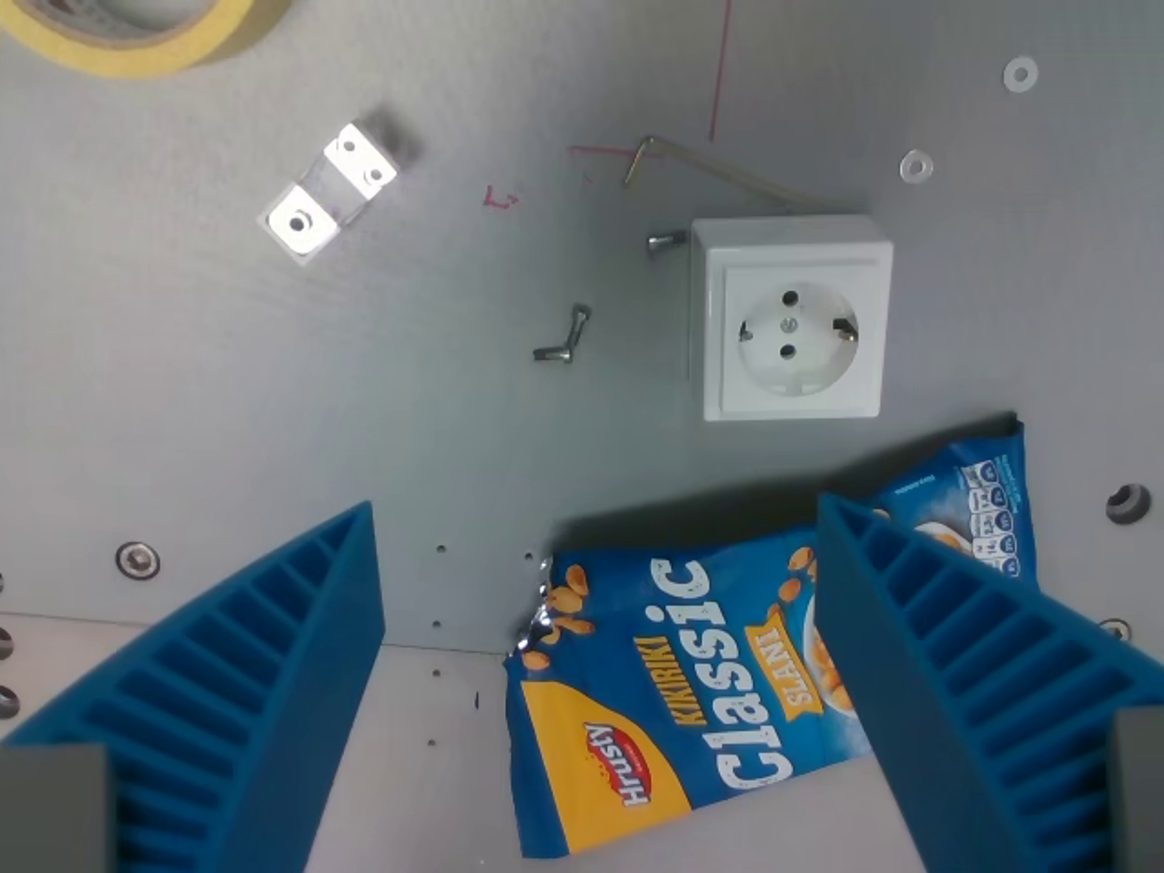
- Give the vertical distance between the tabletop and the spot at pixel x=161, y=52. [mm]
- It's 38mm up.
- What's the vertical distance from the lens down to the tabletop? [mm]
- The camera is at 395mm.
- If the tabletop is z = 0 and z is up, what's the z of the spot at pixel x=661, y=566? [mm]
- It's 40mm up.
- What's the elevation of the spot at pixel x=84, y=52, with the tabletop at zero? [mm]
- Its height is 38mm.
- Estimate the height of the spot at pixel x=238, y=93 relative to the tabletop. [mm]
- It's 0mm up.
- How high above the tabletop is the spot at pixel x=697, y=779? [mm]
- Its height is 34mm.
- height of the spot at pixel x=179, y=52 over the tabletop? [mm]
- It's 37mm up.
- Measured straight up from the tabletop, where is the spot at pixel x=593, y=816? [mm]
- Its height is 36mm.
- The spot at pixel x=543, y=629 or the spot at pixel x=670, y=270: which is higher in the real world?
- It's the spot at pixel x=543, y=629.
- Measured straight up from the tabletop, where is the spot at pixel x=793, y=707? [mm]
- It's 38mm up.
